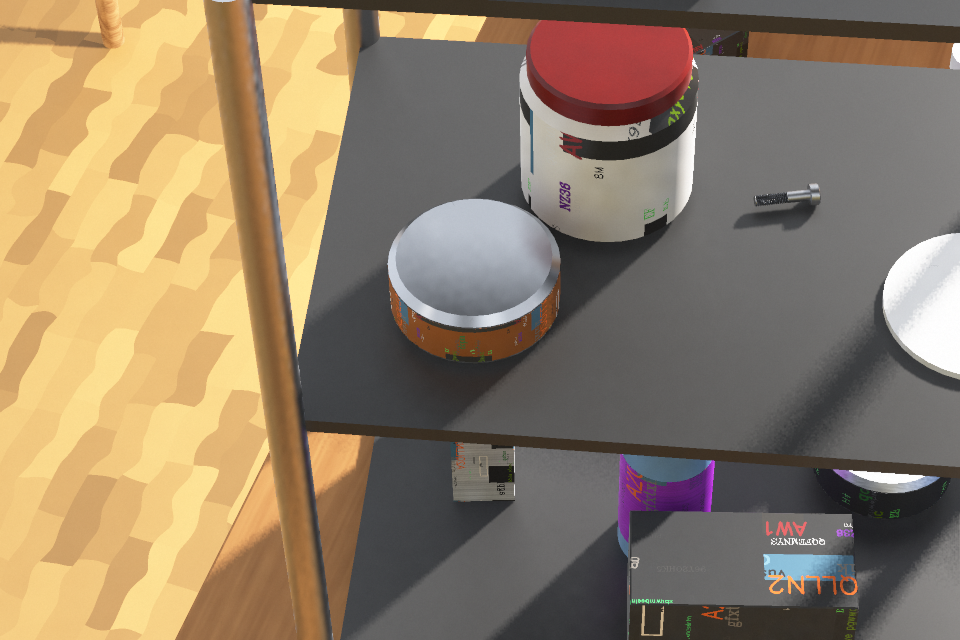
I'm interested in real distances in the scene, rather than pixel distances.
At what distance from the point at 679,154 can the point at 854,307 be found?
11.6cm

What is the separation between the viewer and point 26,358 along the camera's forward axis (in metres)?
2.810

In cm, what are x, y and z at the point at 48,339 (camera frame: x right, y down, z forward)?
(-49.7, 2.2, 282.7)

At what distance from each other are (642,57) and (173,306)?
1717 mm

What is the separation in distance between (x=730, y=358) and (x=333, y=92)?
6.315 feet

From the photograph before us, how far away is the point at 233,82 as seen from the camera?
99.9cm

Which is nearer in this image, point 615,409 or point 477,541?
point 615,409

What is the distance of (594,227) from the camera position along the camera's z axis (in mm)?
1238

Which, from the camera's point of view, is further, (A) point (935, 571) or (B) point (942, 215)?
(A) point (935, 571)

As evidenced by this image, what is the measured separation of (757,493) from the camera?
1.493 meters

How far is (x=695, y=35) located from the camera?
166.7 cm

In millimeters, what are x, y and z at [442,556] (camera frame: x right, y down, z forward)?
(-22, 142, 1469)

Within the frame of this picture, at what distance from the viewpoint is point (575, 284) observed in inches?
48.65

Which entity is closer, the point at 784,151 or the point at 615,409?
the point at 615,409

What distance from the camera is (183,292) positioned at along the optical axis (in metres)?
2.869

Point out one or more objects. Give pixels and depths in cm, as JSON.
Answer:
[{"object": "jar", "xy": [607, 127], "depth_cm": 119.0}, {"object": "box", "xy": [741, 576], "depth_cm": 136.1}]

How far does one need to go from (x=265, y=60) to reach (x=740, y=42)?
1.515 meters

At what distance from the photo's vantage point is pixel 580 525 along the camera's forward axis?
1.481 meters
